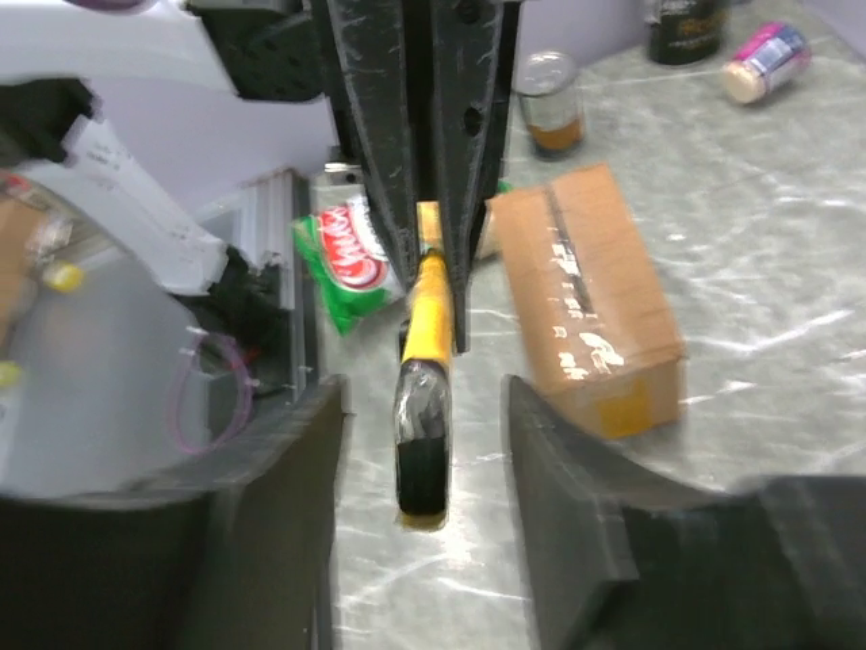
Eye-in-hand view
Operator: Tell me which way the box at pixel (605, 351) should move sideways to be centred in the frame.
Robot: left
Operator: The box at pixel (605, 351) doesn't move. Which way, right or left, does the cardboard at pixel (22, 222) need to travel in the image to reach it?
Robot: right
Operator: Is the box at pixel (605, 351) slimmer than 24cm?
Robot: Yes
Operator: On screen, must the cardboard at pixel (22, 222) move down or up to reach the box at pixel (605, 351)?
Robot: down
Operator: If the cardboard at pixel (22, 222) is the reference, is the box at pixel (605, 351) farther from the camera or closer?
Robot: closer
